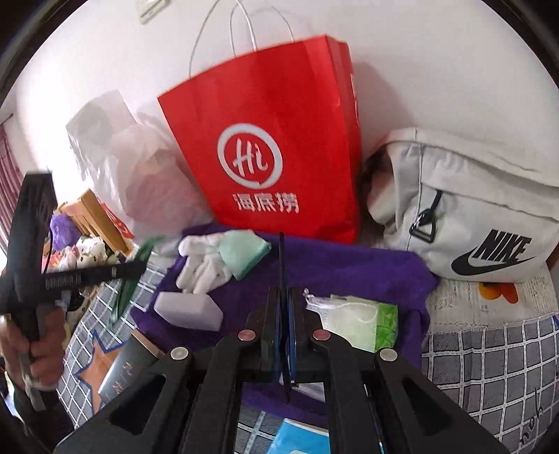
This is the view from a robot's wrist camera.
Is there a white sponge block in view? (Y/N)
Y
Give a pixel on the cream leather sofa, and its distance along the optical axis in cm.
not in view
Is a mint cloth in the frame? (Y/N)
Y
